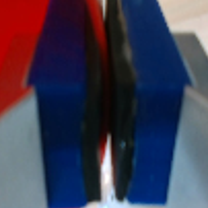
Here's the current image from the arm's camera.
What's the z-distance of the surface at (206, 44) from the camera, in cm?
That's 32.4cm.
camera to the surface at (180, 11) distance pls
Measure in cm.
Maybe 30.1cm.
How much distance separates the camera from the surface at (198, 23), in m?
It's about 0.311m away.
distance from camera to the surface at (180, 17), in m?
It's roughly 0.305m from the lens.
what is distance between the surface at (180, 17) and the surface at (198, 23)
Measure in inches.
Roughly 1.0in in a straight line.
